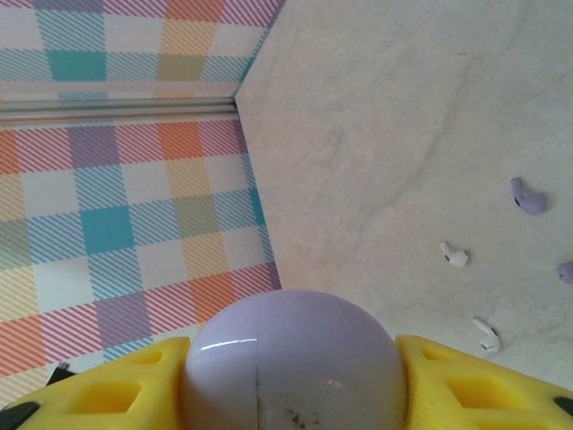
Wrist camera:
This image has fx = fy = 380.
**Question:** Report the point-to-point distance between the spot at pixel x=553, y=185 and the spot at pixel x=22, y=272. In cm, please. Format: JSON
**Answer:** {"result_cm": 77.1}

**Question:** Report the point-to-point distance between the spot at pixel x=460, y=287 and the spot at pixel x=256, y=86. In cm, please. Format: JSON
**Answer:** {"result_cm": 52.4}

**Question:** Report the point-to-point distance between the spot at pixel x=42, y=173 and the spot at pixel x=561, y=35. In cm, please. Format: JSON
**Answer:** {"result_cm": 79.5}

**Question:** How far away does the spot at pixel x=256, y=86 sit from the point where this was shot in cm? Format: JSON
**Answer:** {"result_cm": 72.2}

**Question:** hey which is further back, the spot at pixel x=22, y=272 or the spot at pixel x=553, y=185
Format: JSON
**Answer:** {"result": "spot at pixel x=22, y=272"}

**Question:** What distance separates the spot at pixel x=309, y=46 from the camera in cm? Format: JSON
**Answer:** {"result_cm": 54.1}

